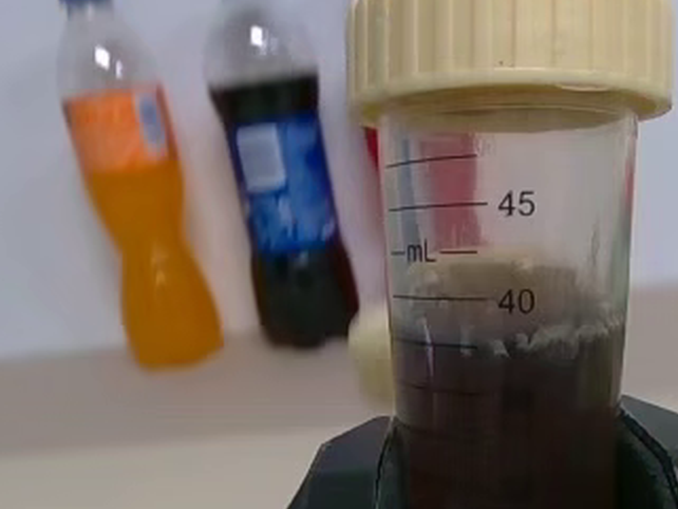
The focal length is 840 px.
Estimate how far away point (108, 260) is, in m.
0.60
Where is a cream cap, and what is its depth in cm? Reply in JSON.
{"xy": [560, 30], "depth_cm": 7.1}
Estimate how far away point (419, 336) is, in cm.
8.5
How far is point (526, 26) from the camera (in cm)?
7.1
